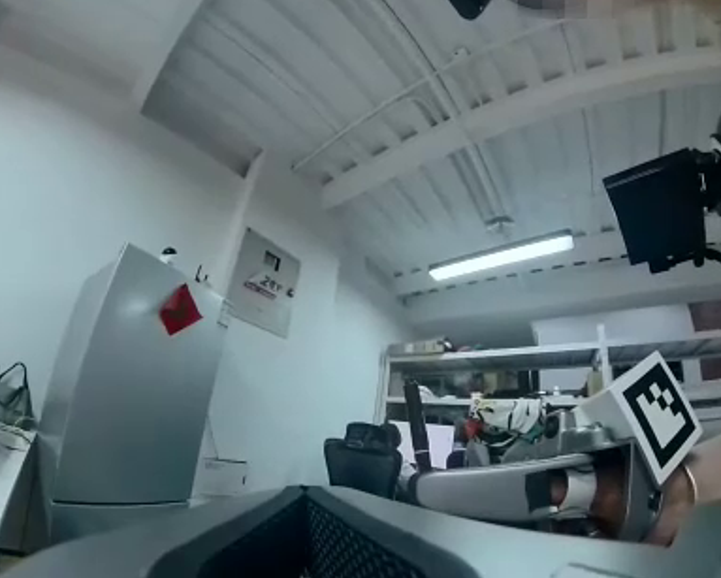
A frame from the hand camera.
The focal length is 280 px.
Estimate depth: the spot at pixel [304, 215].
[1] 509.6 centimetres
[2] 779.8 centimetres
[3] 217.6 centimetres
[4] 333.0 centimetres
3
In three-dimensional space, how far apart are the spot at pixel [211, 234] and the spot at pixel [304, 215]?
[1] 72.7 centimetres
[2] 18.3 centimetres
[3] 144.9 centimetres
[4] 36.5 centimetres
1
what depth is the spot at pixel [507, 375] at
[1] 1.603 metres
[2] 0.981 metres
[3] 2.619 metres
3
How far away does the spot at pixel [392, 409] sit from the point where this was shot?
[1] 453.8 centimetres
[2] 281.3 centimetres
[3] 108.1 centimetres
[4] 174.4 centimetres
2
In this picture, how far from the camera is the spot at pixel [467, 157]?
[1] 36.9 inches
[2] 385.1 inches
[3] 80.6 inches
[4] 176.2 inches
3
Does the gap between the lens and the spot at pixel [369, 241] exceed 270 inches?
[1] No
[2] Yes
1
